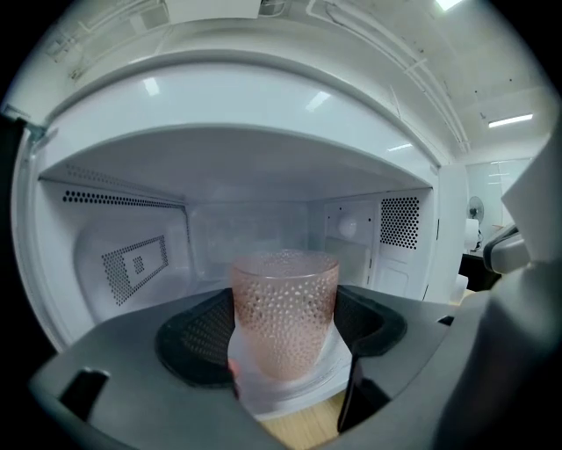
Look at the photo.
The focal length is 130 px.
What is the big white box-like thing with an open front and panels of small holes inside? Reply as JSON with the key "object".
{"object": "microwave oven"}
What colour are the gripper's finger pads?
The finger pads are black.
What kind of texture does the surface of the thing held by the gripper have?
It is covered in small dimples.
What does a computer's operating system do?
It manages the computer's hardware and lets other programs run on it.
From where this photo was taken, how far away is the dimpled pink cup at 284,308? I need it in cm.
approx. 6.3 centimeters
